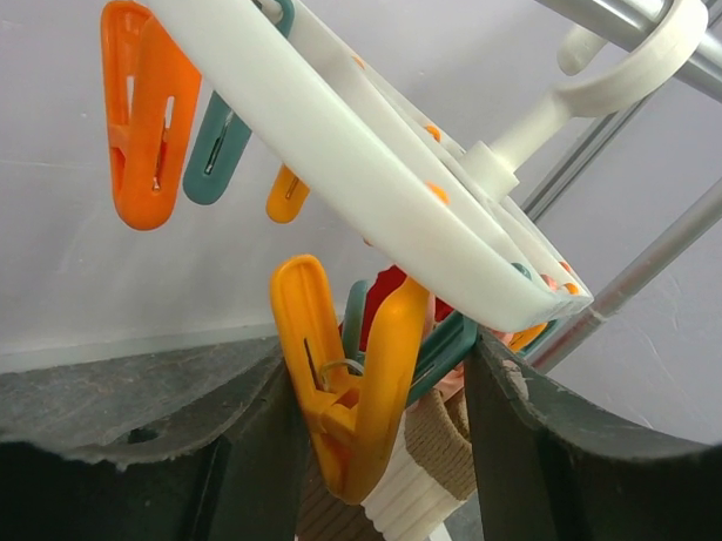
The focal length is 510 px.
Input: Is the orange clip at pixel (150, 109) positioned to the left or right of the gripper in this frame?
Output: left
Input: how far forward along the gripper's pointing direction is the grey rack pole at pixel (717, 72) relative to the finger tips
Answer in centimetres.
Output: 11.3 cm
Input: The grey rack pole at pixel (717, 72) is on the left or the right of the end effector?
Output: right
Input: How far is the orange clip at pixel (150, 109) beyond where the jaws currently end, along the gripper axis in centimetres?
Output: 2.6 cm
